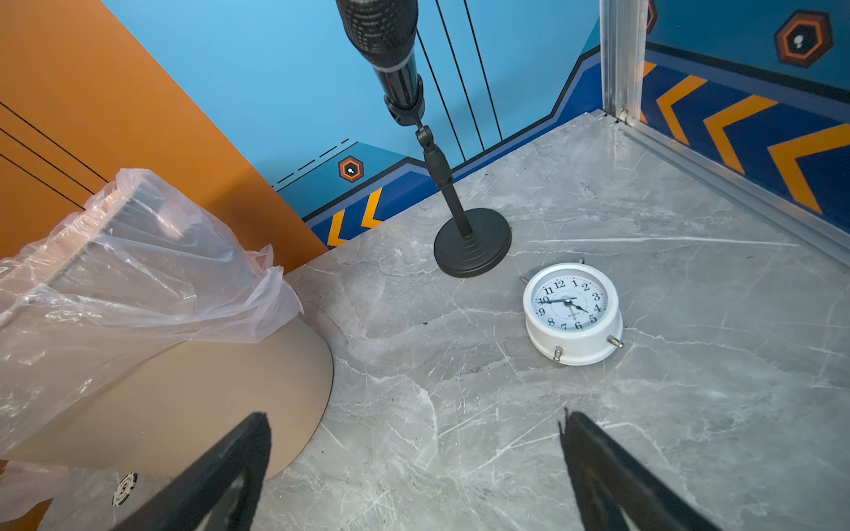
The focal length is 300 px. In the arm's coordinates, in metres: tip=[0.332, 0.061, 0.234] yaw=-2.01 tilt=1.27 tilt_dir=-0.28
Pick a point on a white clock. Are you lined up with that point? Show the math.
White clock: at (572, 312)
Going straight down, the gripper lands at: (536, 506)
Error right in the picture ~ 0.076 m
Error up in the picture ~ 0.128 m
Picture right, in the arm's axes = (cos(yaw), sin(yaw)) = (cos(-2.01), sin(-2.01)) = (-0.425, -0.905)
Picture up, in the arm's axes = (-sin(yaw), cos(yaw)) = (0.905, -0.425)
Move = error right * picture right + error up * picture up = 0.076 * (-0.425, -0.905) + 0.128 * (0.905, -0.425) = (0.084, -0.123) m
Target = tip + move = (0.332, 0.061) + (0.084, -0.123) = (0.416, -0.062) m
Distance to move = sqrt(0.084**2 + (-0.123)**2) = 0.149 m
Lined up (within 0.02 m)? 0.149 >= 0.02, so no
